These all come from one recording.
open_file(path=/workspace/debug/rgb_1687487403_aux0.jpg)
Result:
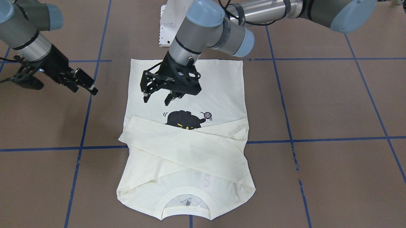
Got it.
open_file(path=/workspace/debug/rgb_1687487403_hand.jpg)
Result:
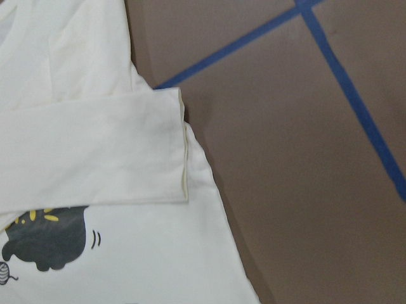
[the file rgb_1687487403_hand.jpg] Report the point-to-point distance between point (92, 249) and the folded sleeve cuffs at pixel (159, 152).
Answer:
13.9 cm
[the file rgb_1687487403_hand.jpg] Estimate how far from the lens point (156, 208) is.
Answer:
31.2 cm
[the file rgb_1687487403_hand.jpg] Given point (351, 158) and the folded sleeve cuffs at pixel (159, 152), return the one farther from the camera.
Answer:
The folded sleeve cuffs at pixel (159, 152)
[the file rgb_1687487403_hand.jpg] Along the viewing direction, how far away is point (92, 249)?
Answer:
33.7 cm
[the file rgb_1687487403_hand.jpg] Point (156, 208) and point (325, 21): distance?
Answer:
24.6 cm
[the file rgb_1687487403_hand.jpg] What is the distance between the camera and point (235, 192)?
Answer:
28.7 cm
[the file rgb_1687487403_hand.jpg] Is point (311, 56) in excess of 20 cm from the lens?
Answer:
Yes
